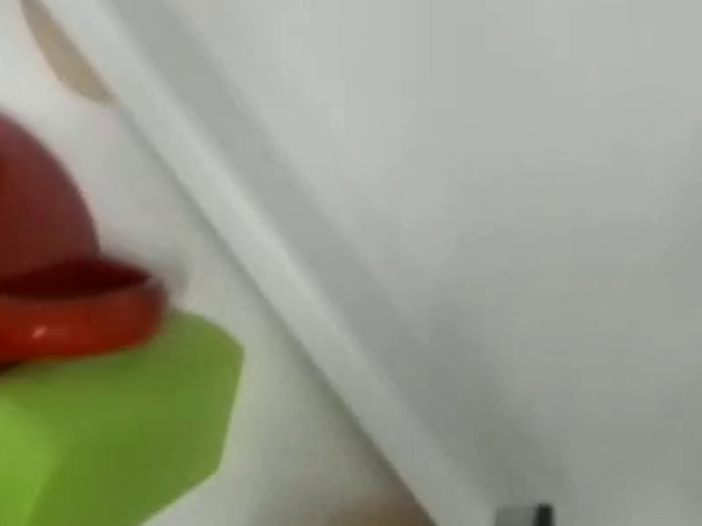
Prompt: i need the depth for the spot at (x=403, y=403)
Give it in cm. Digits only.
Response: 30.6

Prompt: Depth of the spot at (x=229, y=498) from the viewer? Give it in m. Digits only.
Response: 0.343

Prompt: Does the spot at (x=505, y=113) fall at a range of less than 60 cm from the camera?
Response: yep

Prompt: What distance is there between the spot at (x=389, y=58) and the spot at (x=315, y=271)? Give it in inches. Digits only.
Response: 2.0

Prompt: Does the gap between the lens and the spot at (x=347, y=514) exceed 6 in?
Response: yep

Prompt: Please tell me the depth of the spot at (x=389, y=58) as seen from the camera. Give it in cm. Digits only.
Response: 30.8

